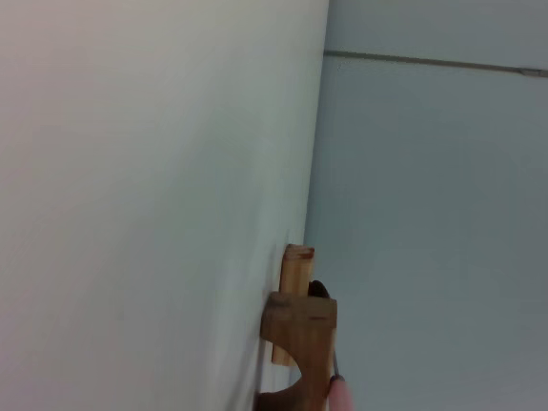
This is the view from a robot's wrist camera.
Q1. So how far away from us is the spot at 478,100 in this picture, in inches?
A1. 19.0

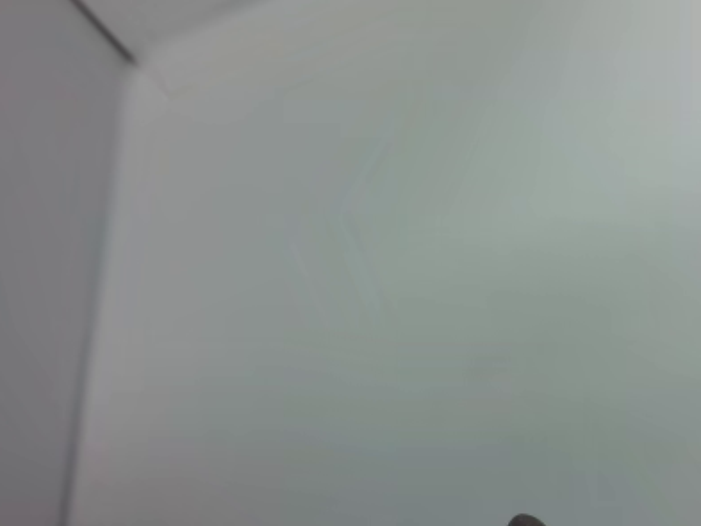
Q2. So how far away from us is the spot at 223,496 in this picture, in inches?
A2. 21.5

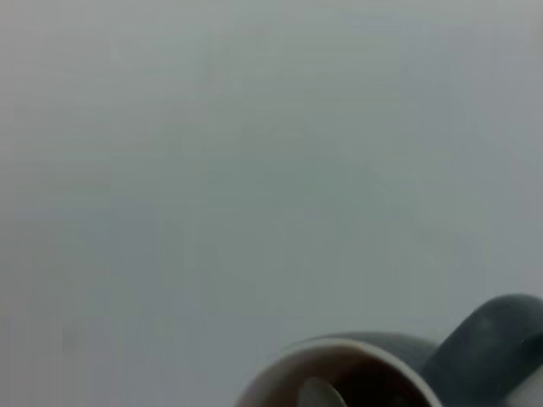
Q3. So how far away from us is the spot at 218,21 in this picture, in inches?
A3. 17.6

